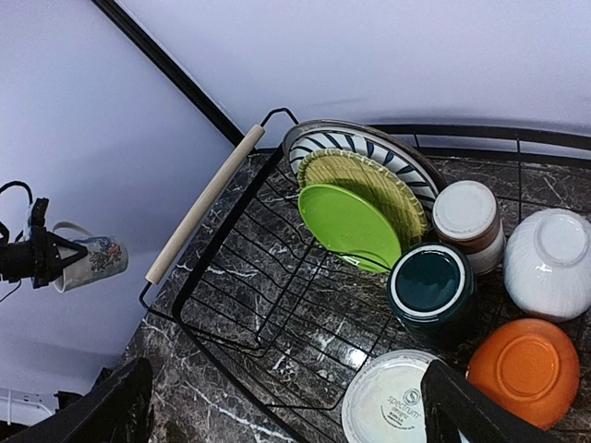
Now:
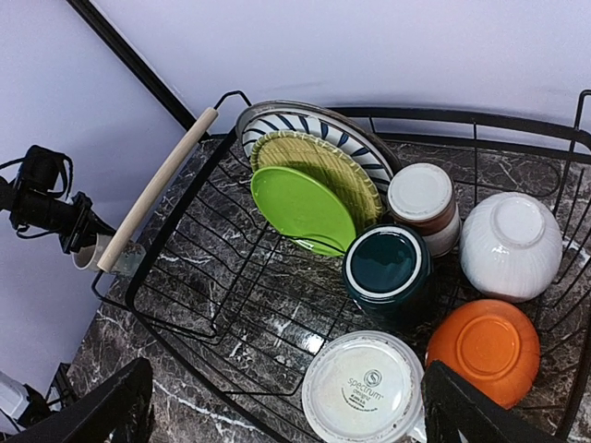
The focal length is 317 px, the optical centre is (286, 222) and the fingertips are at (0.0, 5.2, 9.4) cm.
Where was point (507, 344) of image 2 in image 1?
[546, 365]
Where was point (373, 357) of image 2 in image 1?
[413, 376]
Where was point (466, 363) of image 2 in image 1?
[505, 383]
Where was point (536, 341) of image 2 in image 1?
[576, 362]
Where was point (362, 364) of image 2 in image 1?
[402, 383]
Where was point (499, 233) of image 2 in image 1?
[542, 252]
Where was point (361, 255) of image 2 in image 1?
[406, 273]
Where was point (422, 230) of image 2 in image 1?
[466, 248]
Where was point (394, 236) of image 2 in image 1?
[439, 255]
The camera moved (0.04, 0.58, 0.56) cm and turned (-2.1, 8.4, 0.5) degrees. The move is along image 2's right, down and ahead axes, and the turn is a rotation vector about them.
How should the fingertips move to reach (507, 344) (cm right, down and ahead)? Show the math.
Match in image 1: (546, 365)
Lens distortion: too large to triangulate
Depth by eye ≈ 20.0 cm
Right of the camera ≈ 17.9 cm
Down from the camera ≈ 9.9 cm
Offset = (right, down, depth) - fingertips = (17.9, 9.9, 20.0) - (0.0, 5.2, 9.4) = (17.9, 4.7, 10.6) cm
Between the fingers? no
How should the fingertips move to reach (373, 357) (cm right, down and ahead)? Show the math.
Match in image 1: (413, 376)
Lens distortion: too large to triangulate
Depth by eye ≈ 19.4 cm
Right of the camera ≈ 5.8 cm
Down from the camera ≈ 9.1 cm
Offset = (right, down, depth) - fingertips = (5.8, 9.1, 19.4) - (0.0, 5.2, 9.4) = (5.8, 3.9, 10.0) cm
Between the fingers? no
